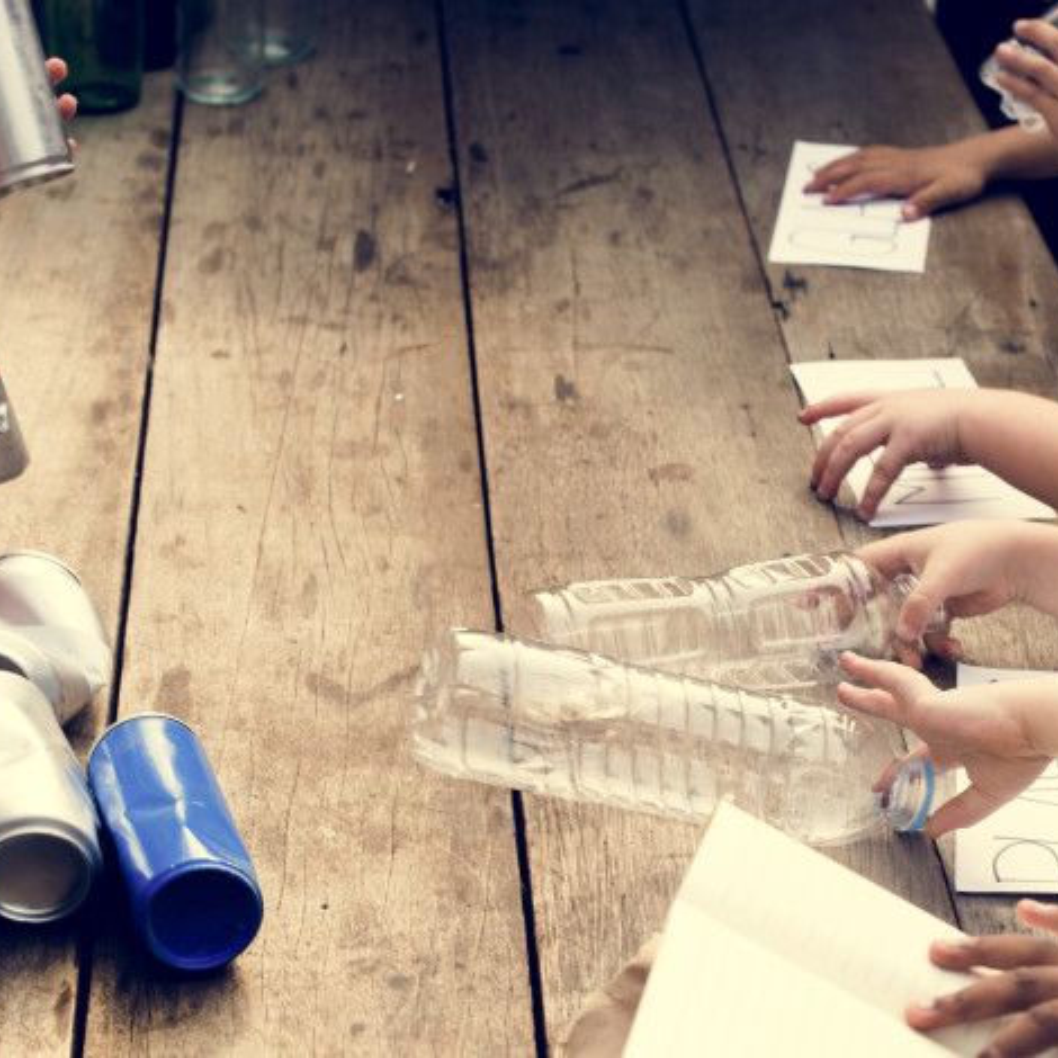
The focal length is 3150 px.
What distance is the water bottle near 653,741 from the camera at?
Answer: It's about 158.0 centimetres away.
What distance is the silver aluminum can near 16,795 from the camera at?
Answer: It's about 141.4 centimetres away.
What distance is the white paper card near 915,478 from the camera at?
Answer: It's about 182.5 centimetres away.
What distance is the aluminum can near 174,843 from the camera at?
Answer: It's about 140.4 centimetres away.
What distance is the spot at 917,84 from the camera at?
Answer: It's about 230.6 centimetres away.
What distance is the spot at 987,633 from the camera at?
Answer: It's about 168.5 centimetres away.
